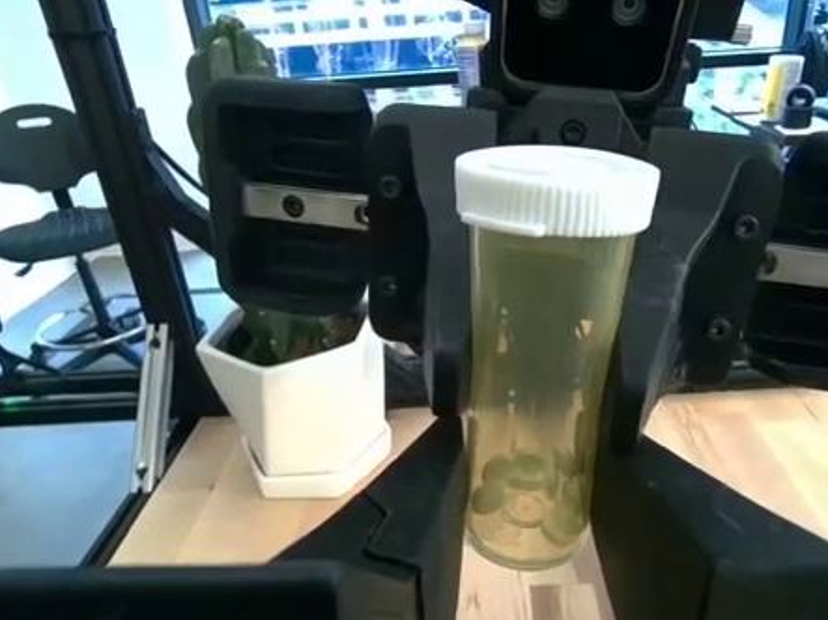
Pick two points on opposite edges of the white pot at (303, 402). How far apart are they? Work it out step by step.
True span ≈ 12.7 cm
Opposite edges: (226, 408), (384, 395)
Apparent span = √((384 - 226)² + (408 - 395)²) = 159 px
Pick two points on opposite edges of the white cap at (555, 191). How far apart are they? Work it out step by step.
True span ≈ 2.7 cm
Opposite edges: (456, 191), (656, 191)
Apparent span = 656 - 456 = 200 px
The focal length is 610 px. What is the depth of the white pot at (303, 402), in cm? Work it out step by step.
Distance from the camera = focal length × true span / apparent span = 610 × 12.7 / 159 = 48.7 cm
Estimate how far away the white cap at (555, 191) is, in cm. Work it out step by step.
Distance from the camera = focal length × true span / apparent span = 610 × 2.7 / 200 = 8.2 cm
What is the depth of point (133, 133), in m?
0.491
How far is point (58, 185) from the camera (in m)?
2.332
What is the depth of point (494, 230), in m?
0.083
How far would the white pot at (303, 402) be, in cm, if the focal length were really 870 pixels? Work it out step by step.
Distance from the camera = focal length × true span / apparent span = 870 × 12.7 / 159 = 69.5 cm
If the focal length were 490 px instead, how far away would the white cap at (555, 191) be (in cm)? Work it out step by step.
Distance from the camera = focal length × true span / apparent span = 490 × 2.7 / 200 = 6.6 cm
